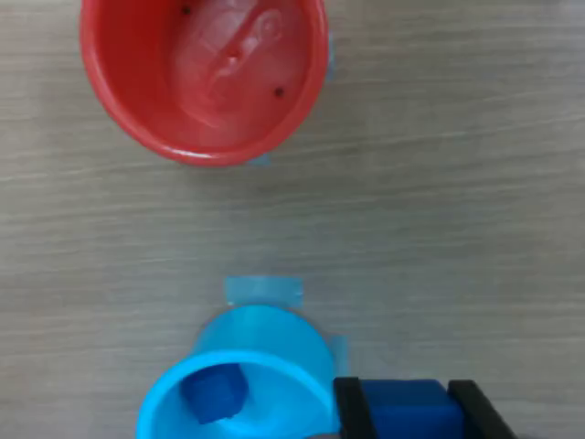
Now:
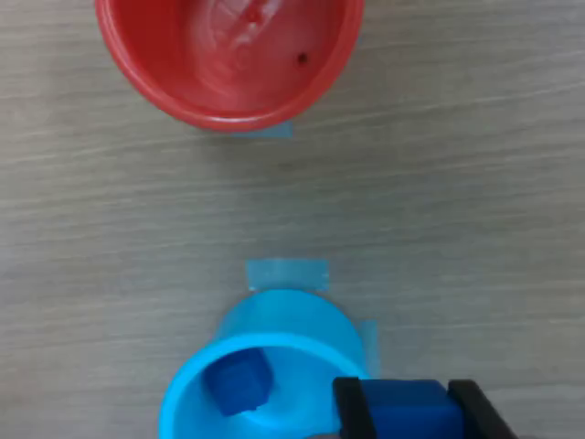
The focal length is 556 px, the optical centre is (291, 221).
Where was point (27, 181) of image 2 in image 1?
[19, 198]
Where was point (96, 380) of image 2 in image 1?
[82, 386]
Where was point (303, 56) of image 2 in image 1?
[280, 90]
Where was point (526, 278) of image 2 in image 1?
[487, 300]
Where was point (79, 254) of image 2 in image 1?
[67, 267]
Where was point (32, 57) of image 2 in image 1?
[25, 82]
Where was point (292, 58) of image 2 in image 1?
[270, 92]
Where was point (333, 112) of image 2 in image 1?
[308, 142]
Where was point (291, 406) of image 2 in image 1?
[265, 414]
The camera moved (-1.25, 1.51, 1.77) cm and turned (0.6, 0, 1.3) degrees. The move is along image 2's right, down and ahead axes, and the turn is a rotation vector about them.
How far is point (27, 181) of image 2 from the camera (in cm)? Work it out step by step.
Match in image 1: (19, 198)
Lens distortion: small
Without the rotation = (19, 198) rotated by (-0.6, 0, -1.3) degrees = (19, 210)
Parallax in y = 210 - 181 = 29 px
Pixels from centre = 210 - 221 = -11 px
Depth = (focal length * move down - pixels from centre * move ahead) / parallax = (556 * 1.51 - (-11) * 1.77) / 29 = (839.56 - (-19.47)) / 29 = 859.03 / 29 = 29.6 cm
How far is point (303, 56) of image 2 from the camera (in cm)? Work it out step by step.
Match in image 1: (280, 90)
Lens distortion: small
Without the rotation = (280, 90) rotated by (-0.6, 0, -1.3) degrees = (277, 96)
Parallax in y = 96 - 56 = 40 px
Pixels from centre = 96 - 221 = -125 px
Depth = (focal length * move down - pixels from centre * move ahead) / parallax = (556 * 1.51 - (-125) * 1.77) / 40 = (839.56 - (-221.25)) / 40 = 1060.81 / 40 = 26.5 cm
